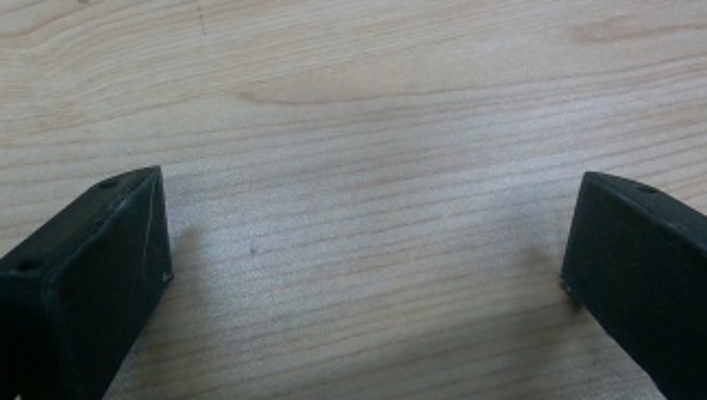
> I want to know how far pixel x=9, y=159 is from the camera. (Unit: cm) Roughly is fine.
Roughly 11 centimeters.
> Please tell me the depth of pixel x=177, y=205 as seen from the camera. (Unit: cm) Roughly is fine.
Depth: 10 centimeters.
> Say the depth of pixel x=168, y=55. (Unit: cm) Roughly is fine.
Estimated at 12 centimeters.
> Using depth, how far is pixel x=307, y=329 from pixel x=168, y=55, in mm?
Somewhere around 79 millimeters.
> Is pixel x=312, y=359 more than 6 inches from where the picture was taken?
No.
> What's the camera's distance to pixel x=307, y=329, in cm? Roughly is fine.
Approximately 9 centimeters.
